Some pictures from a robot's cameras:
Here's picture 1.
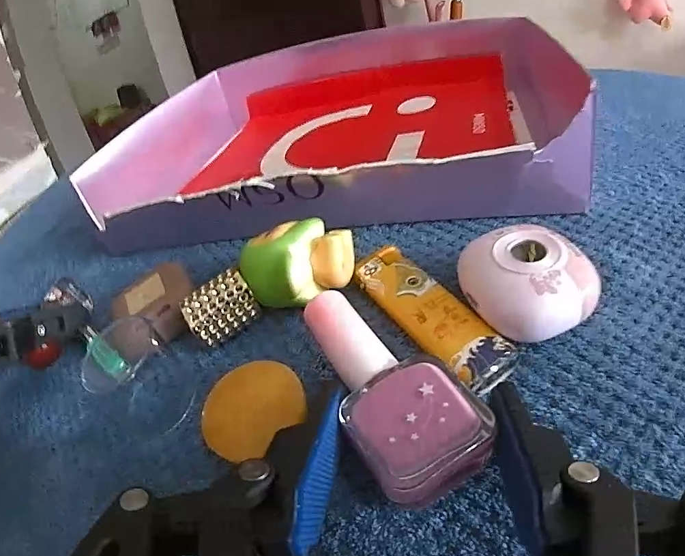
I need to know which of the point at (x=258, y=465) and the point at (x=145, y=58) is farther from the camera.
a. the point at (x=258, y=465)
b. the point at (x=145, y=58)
b
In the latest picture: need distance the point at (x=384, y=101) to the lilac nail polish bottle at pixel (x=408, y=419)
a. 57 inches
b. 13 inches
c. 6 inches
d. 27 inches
b
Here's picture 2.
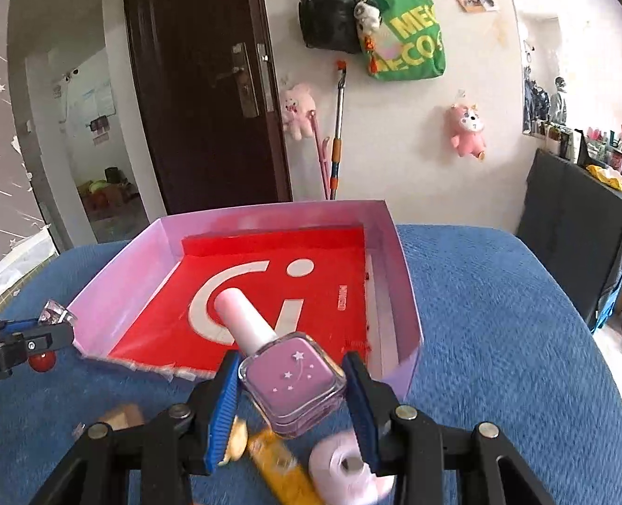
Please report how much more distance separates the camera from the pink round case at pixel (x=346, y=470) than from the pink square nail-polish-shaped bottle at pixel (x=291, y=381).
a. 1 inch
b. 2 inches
a
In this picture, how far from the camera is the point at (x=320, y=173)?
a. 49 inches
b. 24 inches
a
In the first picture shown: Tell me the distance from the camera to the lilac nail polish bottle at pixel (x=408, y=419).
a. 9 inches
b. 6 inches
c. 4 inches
c
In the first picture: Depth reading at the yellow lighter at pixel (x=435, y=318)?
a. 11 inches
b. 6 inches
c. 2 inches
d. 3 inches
b
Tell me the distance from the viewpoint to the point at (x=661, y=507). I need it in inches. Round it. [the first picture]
2 inches.
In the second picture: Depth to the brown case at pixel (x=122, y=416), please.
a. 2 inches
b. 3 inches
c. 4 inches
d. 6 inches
d
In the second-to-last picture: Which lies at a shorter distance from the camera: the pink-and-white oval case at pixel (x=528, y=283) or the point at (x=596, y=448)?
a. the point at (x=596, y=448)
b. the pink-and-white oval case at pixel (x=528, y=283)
a
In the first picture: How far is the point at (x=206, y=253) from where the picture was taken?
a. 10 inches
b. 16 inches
a
